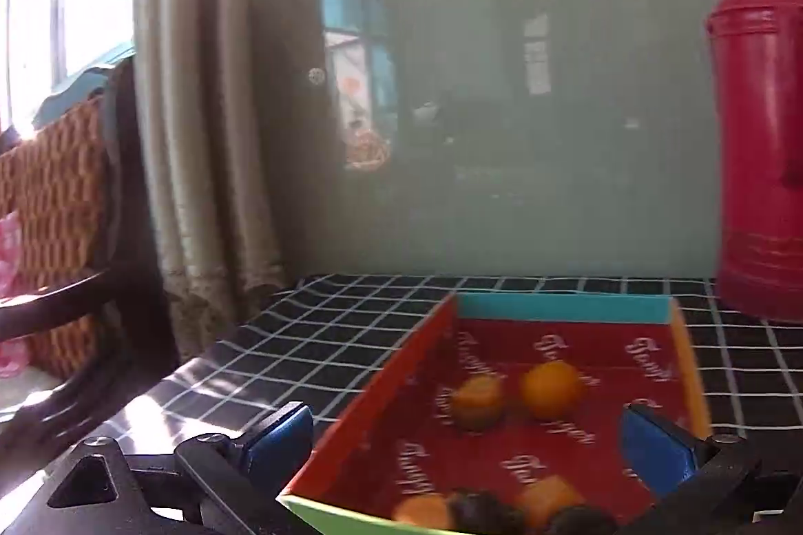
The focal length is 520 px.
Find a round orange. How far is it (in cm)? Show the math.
Location: (551, 390)
Edges: (526, 406), (578, 372)
Span in pixels = sqrt((578 - 526)^2 + (406 - 372)^2) = 62 px
Physical span ≈ 3.8 cm
Distance = focal length * physical span / span in pixels = 520 * 3.8 / 62 = 31.9 cm
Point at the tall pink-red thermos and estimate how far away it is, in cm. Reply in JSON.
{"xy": [781, 140], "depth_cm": 34.9}
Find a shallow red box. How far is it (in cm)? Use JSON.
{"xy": [393, 416], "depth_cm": 28.3}
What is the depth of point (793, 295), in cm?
39.1
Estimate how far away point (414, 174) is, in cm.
63.1
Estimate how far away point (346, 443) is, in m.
0.232
